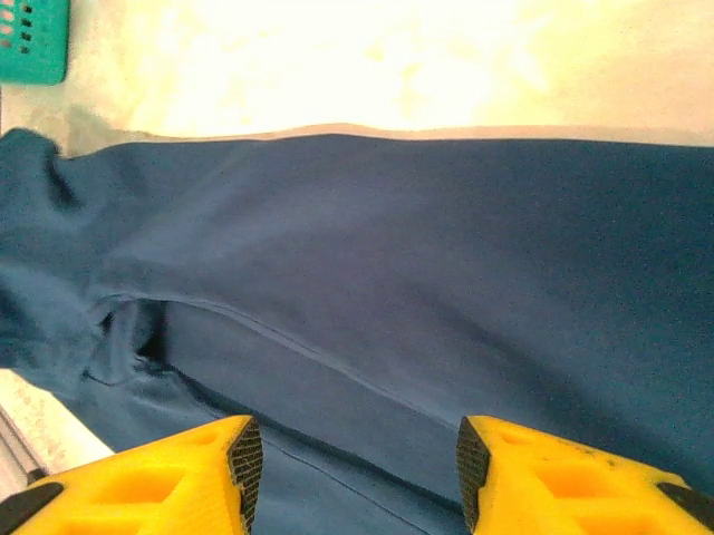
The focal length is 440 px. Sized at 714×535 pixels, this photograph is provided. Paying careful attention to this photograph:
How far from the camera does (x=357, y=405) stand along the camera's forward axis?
189 mm

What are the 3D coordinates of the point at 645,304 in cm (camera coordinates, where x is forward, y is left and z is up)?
(12.0, -7.9, -0.9)

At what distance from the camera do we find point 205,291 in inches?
9.55

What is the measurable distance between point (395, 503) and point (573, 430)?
81 millimetres

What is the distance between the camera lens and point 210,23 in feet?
0.833

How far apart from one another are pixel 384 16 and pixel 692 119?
119 mm

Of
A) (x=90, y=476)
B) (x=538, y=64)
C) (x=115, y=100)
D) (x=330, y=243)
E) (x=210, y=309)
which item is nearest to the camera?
(x=90, y=476)

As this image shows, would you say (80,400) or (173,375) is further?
(80,400)

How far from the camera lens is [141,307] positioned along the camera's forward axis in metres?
0.280

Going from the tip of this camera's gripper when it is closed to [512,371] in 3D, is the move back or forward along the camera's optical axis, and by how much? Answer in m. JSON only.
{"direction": "forward", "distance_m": 0.051}

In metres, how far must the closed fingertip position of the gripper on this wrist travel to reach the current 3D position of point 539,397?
0.074

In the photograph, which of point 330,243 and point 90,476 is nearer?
point 90,476

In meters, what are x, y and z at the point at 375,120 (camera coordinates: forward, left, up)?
(0.183, -0.008, 0.063)

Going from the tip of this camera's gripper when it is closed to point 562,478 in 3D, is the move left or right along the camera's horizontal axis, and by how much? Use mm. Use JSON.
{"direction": "right", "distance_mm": 33}

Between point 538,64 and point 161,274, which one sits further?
point 161,274

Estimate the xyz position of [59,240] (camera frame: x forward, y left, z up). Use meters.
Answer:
(0.301, 0.206, 0.022)

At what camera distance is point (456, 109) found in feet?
0.525

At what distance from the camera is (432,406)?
16.6cm

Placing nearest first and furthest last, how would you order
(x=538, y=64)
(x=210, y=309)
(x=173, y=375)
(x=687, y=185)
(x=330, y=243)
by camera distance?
(x=687, y=185) < (x=538, y=64) < (x=330, y=243) < (x=210, y=309) < (x=173, y=375)

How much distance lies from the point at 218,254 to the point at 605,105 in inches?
7.40

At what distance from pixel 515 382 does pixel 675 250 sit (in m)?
0.060

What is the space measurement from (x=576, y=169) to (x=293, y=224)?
12.0 cm

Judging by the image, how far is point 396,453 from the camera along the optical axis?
6.92 inches

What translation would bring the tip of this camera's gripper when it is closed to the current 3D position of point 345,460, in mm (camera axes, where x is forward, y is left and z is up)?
(101, 6, -49)

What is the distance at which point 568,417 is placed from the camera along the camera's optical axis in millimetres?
134

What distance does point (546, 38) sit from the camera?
14.0cm

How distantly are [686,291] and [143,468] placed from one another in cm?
13.2
